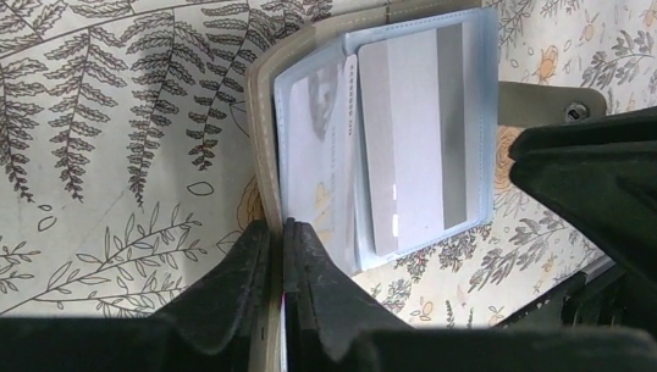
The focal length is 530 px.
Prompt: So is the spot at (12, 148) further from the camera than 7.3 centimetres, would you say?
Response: yes

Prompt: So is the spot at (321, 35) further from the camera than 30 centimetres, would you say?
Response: no

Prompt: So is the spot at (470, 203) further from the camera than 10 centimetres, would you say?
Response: yes

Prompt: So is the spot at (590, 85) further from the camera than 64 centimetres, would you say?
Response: no

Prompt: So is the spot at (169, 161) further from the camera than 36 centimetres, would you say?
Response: no

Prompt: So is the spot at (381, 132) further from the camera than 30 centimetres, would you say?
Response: no

